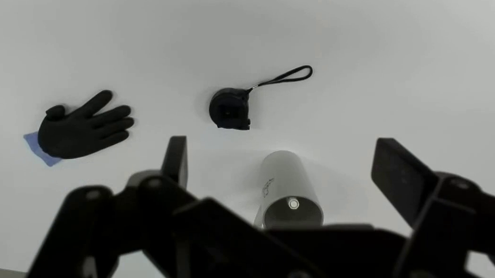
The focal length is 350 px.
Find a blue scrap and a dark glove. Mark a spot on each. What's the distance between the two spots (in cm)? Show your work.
Blue scrap: at (38, 151), depth ≈ 60.4 cm
Dark glove: at (82, 128), depth ≈ 56.5 cm
Difference across the image ≈ 10.1 cm
Depth difference = 60.4 - 56.5 = 3.9 cm
Total distance = sqrt(difference across the image^2 + depth difference^2) = sqrt(10.1^2 + 3.9^2) = 10.8 cm
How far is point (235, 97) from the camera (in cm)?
51.7
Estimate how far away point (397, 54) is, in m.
0.51
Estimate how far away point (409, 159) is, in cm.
13.4
